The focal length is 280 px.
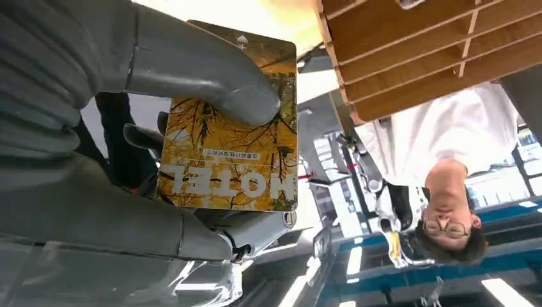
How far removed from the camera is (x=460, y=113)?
33.41 inches

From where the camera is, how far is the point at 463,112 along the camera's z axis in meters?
0.846

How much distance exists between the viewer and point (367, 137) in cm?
110.1

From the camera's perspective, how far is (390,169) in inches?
41.38

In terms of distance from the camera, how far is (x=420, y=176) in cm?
98.8

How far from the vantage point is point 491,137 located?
83.7cm

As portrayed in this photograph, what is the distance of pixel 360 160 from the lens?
1874mm

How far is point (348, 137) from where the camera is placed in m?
1.981

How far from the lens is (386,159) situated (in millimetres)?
1056
